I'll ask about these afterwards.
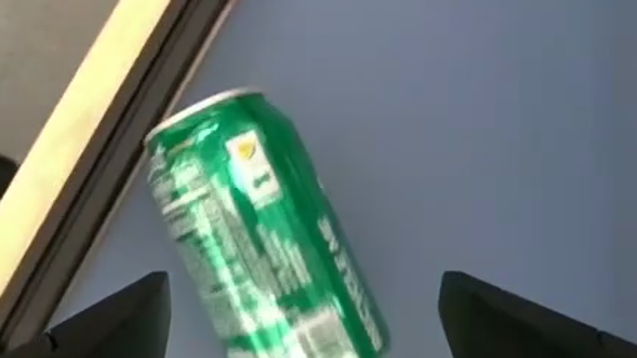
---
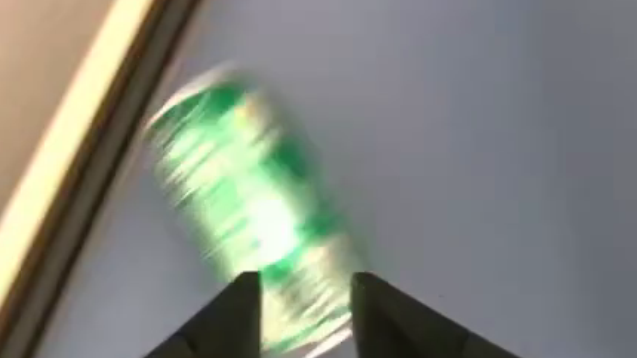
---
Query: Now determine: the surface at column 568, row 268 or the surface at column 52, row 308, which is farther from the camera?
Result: the surface at column 568, row 268
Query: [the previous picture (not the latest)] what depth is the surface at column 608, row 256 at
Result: 0.274 m
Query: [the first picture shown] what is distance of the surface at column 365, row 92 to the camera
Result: 0.260 m
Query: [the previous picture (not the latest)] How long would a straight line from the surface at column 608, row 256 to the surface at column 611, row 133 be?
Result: 0.067 m
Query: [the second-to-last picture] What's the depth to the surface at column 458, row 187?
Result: 0.262 m
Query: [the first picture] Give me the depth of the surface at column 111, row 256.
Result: 0.229 m
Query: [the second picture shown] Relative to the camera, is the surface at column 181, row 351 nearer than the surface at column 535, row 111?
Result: yes
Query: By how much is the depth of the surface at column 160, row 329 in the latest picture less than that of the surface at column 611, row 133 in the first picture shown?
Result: 0.042 m
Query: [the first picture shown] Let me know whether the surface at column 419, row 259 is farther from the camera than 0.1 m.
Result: yes
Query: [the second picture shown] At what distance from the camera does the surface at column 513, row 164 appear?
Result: 0.278 m
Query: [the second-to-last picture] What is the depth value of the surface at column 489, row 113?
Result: 0.269 m
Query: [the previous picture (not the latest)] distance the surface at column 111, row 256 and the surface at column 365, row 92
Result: 0.156 m
